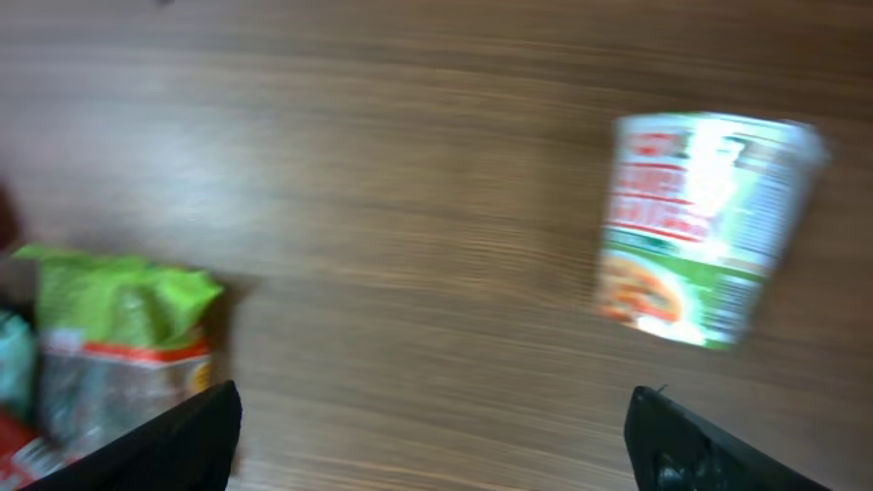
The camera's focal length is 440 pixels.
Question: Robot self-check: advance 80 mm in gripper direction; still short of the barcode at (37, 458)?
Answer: Yes

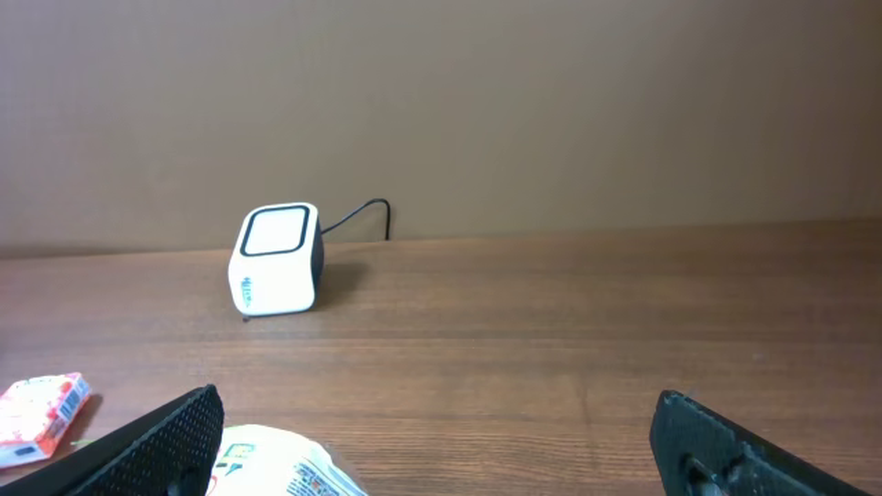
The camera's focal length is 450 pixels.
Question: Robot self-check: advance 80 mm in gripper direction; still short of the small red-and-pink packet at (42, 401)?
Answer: Yes

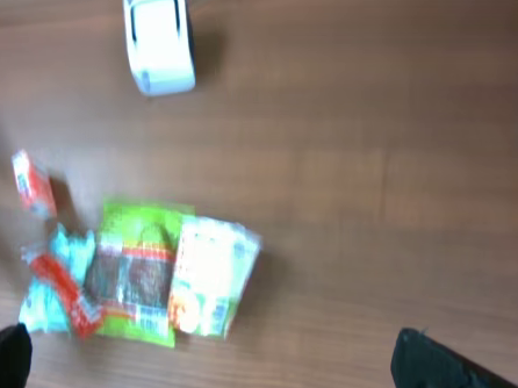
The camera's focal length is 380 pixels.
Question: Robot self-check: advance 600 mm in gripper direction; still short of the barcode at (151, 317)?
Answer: No

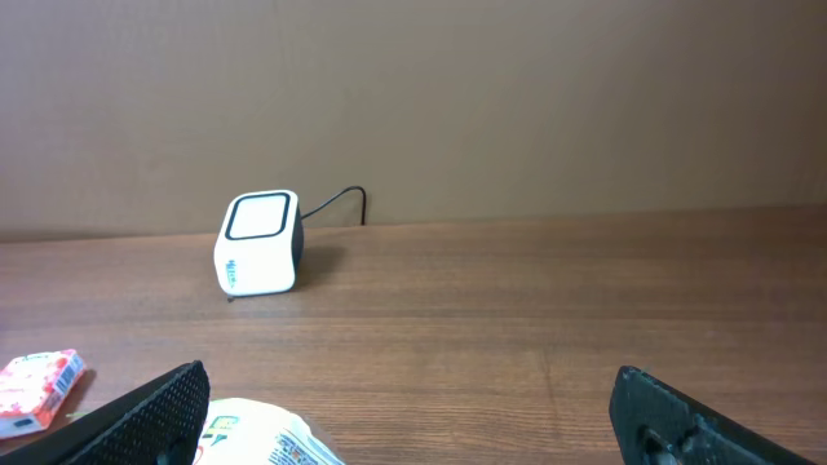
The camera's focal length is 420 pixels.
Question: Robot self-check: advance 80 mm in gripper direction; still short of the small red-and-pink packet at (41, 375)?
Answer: Yes

